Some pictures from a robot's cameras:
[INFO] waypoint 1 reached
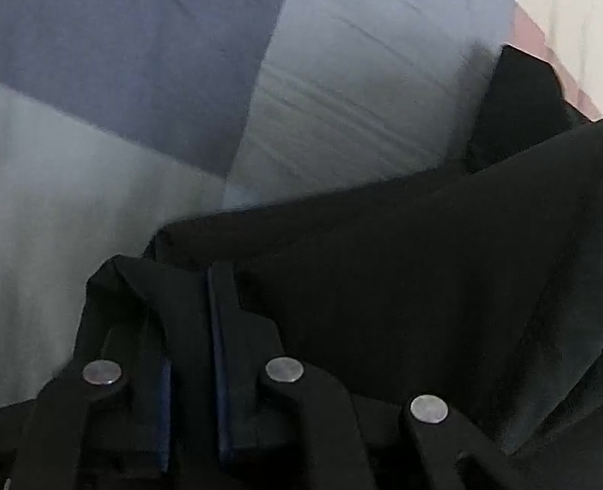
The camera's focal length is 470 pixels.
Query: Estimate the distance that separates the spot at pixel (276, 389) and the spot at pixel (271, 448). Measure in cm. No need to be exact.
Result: 1 centimeter
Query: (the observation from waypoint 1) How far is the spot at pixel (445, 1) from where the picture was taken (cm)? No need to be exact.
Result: 22 centimeters
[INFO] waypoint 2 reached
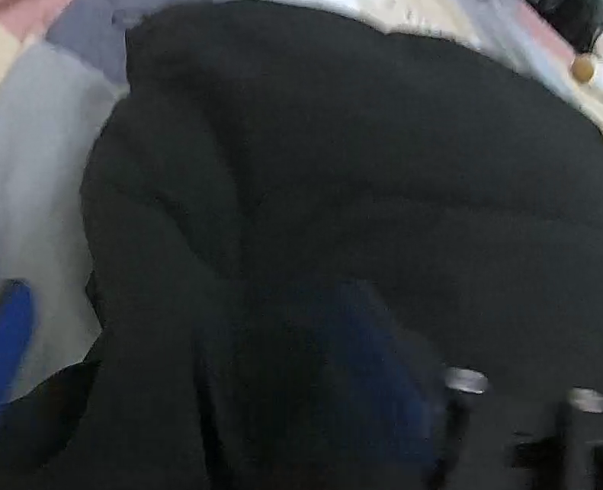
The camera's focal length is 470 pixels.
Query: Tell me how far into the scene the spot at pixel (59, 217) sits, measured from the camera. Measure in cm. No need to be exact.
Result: 23 centimeters
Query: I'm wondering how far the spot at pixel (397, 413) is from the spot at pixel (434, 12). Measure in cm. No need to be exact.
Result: 73 centimeters
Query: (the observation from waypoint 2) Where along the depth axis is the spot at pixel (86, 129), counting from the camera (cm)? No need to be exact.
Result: 27 centimeters
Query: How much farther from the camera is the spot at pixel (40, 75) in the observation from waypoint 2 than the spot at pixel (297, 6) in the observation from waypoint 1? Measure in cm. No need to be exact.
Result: 10 centimeters
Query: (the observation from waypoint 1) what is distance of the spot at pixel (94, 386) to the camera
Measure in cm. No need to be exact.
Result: 7 centimeters
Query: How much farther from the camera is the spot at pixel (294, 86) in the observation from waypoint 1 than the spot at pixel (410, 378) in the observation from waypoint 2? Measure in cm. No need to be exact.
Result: 9 centimeters
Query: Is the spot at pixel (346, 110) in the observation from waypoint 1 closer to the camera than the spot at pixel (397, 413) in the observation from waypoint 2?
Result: no
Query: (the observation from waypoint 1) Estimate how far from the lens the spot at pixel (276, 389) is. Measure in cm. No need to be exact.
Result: 8 centimeters
